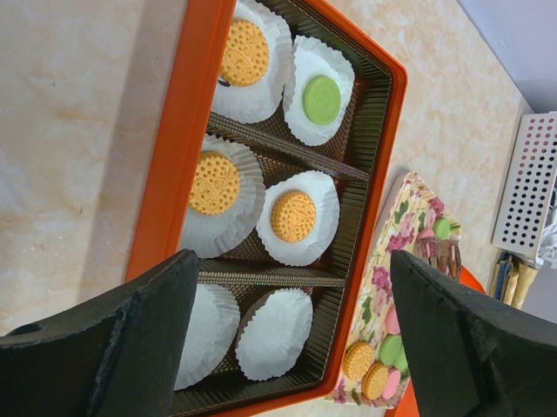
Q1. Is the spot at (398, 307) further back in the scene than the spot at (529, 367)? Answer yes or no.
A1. yes

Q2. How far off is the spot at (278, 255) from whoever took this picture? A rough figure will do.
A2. 34 centimetres

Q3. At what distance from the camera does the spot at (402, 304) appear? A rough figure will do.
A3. 13 centimetres

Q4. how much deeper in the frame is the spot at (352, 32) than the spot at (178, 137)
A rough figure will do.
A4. 7 centimetres

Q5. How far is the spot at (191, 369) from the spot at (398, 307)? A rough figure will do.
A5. 22 centimetres

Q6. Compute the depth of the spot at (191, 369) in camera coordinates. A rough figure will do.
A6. 30 centimetres

